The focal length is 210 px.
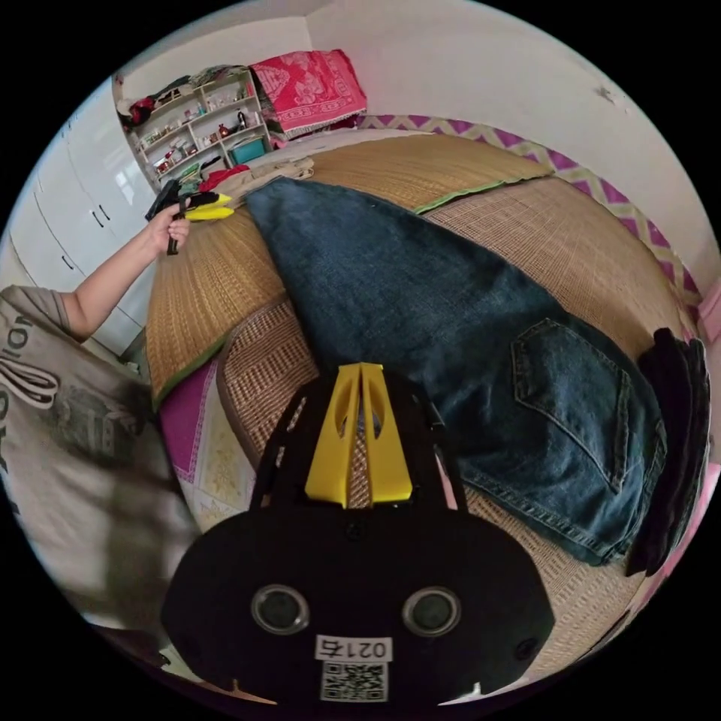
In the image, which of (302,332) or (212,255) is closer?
(302,332)

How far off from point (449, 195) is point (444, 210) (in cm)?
10.4

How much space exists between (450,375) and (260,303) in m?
0.30

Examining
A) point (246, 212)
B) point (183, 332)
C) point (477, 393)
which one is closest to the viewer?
point (477, 393)

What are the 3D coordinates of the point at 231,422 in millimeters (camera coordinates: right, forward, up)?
(-170, 243, -68)

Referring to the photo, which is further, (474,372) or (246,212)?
(246,212)

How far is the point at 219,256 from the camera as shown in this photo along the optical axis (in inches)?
16.39

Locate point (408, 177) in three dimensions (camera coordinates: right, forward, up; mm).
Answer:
(145, 511, 605)

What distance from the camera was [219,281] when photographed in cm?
36.7

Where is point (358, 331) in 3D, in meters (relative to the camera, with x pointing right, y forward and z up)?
(-0.006, 0.264, 0.047)

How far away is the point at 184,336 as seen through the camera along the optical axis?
31.6 cm

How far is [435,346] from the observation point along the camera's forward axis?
0.25 m

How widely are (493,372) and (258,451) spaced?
28.8 cm

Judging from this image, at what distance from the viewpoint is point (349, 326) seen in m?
0.27

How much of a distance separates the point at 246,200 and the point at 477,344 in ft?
2.67

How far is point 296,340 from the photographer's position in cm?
28.4

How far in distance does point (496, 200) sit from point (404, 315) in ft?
1.81

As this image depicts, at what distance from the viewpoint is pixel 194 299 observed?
35.7 cm

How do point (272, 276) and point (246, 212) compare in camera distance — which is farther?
point (246, 212)

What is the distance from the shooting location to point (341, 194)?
1.411 feet

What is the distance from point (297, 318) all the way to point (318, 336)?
0.180 feet

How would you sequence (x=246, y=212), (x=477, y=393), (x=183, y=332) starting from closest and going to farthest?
(x=477, y=393) < (x=183, y=332) < (x=246, y=212)

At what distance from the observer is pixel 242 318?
31.3cm
